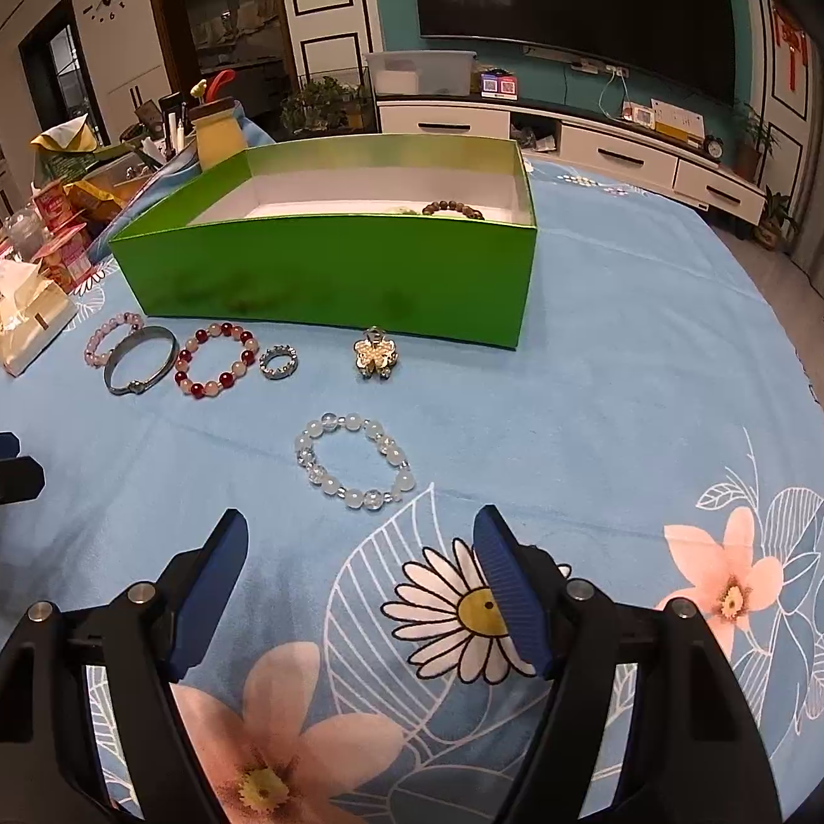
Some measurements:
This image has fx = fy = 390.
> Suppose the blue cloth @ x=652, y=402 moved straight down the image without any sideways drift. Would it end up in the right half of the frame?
yes
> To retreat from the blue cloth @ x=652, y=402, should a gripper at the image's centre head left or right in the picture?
left
